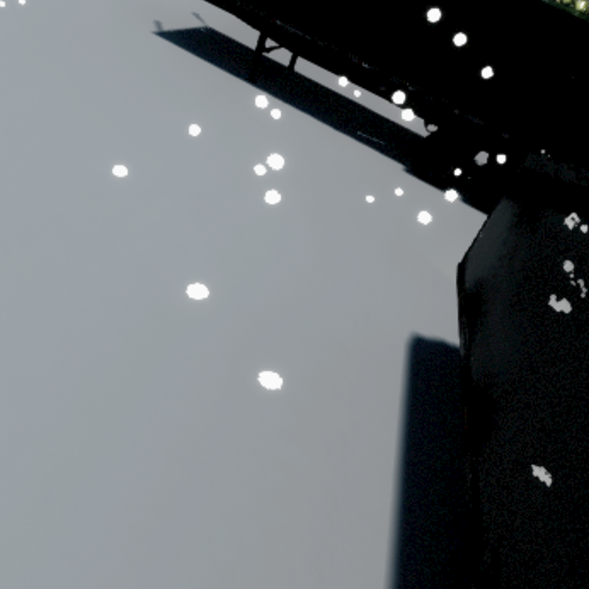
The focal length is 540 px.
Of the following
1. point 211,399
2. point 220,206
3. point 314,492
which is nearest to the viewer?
point 314,492

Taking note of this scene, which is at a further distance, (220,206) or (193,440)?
(220,206)

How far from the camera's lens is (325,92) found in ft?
41.5

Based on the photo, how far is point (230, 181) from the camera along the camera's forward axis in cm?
823

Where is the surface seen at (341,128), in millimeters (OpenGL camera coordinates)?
(1022, 3553, -11261)

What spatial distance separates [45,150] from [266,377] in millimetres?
5284

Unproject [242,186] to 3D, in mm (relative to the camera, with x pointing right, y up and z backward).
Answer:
(-763, 1670, -8221)

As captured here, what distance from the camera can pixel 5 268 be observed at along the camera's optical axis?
221 inches

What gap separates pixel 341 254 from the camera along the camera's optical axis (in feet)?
25.1

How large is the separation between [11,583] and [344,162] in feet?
26.6

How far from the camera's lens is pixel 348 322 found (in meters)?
6.59

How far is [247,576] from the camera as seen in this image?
4139 millimetres

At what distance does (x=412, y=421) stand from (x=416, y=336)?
136 centimetres

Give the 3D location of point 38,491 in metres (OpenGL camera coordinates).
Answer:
(-1.82, -1.39, -4.16)

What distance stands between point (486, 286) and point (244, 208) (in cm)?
398

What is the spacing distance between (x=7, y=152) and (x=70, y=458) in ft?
14.8

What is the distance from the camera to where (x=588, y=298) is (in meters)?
3.09

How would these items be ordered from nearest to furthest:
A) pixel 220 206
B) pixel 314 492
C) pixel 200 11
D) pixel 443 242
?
pixel 314 492
pixel 220 206
pixel 443 242
pixel 200 11

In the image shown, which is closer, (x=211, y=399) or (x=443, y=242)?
(x=211, y=399)

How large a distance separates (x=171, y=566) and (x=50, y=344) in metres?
2.24

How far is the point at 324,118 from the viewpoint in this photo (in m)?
11.4

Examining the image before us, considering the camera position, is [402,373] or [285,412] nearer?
[285,412]

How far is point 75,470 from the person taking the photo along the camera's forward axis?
434 centimetres
